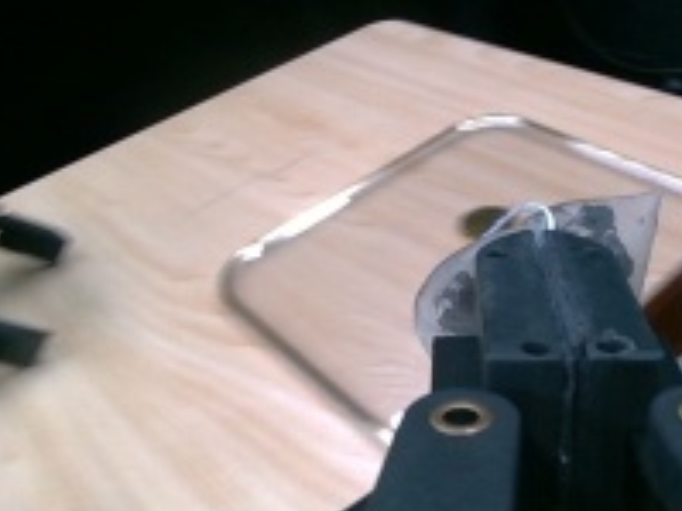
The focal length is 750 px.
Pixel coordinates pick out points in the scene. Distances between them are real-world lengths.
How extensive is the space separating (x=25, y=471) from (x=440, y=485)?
14.45 inches

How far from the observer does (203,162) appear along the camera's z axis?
591 millimetres

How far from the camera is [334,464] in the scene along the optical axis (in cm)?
34.0

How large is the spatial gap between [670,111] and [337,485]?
0.361m

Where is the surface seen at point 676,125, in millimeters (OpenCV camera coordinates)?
(235, -92, 490)

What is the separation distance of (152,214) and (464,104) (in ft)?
0.801

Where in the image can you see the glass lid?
(334, 255)

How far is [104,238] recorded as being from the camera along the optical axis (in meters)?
0.536

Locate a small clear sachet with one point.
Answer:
(454, 300)

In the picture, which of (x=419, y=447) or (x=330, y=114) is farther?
(x=330, y=114)

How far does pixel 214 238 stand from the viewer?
507 mm

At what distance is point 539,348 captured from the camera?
8.1 centimetres

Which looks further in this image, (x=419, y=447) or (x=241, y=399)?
(x=241, y=399)

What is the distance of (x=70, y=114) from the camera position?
50.51 inches

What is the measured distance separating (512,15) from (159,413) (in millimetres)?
1512

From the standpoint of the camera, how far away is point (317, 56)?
714 mm

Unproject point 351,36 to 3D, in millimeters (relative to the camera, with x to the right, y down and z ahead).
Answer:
(12, -215, 735)

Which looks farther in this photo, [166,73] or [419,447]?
[166,73]

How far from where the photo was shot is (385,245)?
17.99 inches
